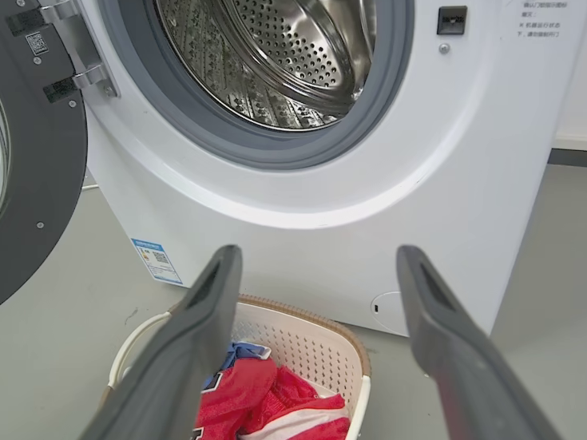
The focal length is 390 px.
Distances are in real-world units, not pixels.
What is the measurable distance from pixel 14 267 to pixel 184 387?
0.528 meters

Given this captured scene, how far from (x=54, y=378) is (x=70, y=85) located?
506 mm

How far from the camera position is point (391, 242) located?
0.481 m

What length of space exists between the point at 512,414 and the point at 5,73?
526 mm

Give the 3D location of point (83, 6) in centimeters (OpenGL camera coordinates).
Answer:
(-23.6, 24.0, -45.7)

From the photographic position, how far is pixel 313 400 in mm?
525

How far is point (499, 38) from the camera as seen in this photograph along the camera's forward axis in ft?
0.991

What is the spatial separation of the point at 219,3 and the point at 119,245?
1.879 feet

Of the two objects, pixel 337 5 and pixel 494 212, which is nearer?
pixel 494 212

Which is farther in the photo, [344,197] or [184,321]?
[344,197]

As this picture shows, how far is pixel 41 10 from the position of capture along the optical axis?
432 mm

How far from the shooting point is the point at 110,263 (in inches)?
35.76

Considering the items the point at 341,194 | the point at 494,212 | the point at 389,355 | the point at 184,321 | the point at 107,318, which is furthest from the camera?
the point at 107,318

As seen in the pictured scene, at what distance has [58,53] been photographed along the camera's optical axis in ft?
1.496

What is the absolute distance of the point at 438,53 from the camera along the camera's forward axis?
0.344 meters

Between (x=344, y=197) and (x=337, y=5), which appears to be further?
(x=337, y=5)

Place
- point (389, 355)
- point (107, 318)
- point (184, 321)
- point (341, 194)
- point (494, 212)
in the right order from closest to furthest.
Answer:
point (184, 321) < point (494, 212) < point (341, 194) < point (389, 355) < point (107, 318)

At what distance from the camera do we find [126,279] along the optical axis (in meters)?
0.854

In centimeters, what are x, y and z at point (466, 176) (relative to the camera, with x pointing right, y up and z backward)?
(17.1, 4.3, -38.6)

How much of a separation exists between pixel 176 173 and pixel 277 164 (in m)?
0.167

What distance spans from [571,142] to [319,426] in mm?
838

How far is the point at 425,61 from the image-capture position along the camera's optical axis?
13.88 inches

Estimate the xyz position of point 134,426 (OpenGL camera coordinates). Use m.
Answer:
(-0.026, -0.034, -0.064)
